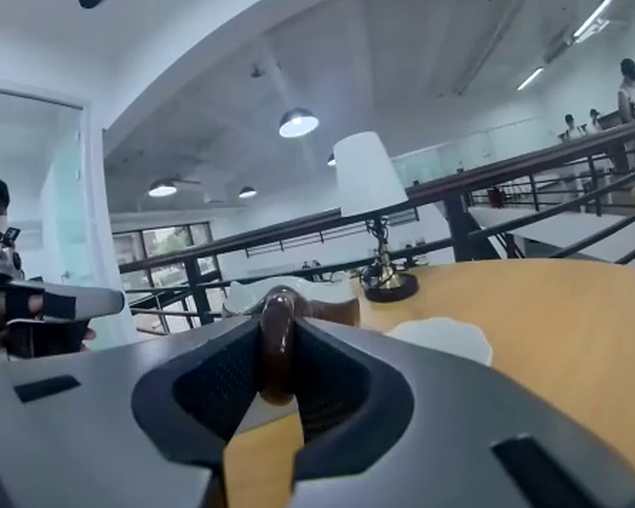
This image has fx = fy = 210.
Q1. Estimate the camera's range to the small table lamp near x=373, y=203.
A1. 43.1 centimetres

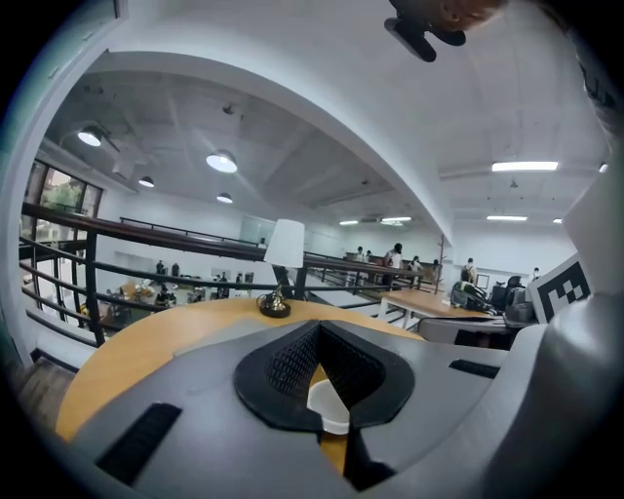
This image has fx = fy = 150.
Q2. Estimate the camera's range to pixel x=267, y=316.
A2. 51.2 centimetres

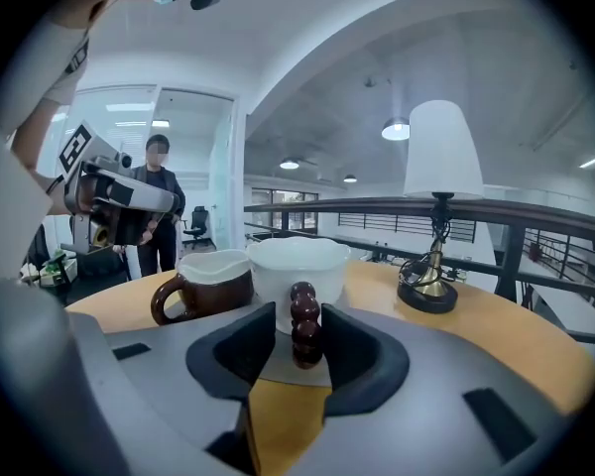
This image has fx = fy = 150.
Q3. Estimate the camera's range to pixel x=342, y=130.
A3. 349.3 centimetres

